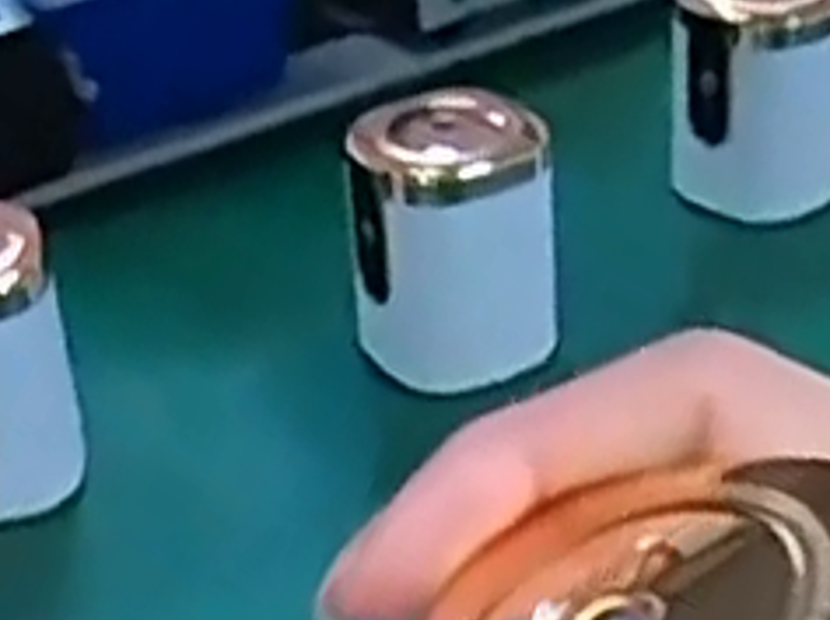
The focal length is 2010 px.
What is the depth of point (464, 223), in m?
0.568
